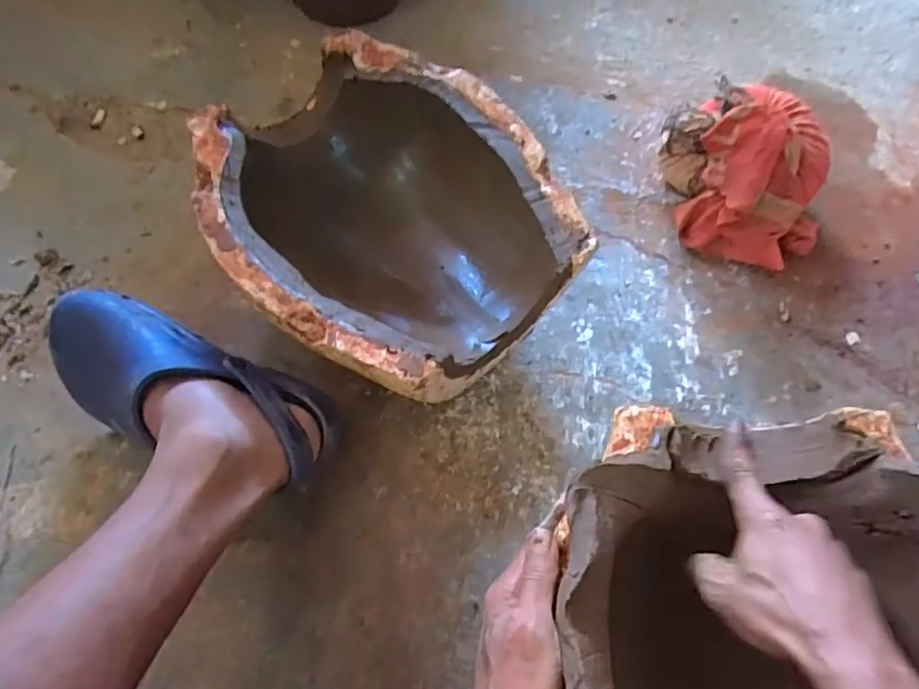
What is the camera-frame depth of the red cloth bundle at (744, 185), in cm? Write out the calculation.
Opposite edges: (748, 84), (748, 264)
Physical size across the view ≈ 20.1 cm
Apparent size = 264 − 84 = 180 px
Focal length ≈ 600 px
Distance = focal length × physical size ÷ apparent size = 600 × 20.1 ÷ 180 = 67.0 cm
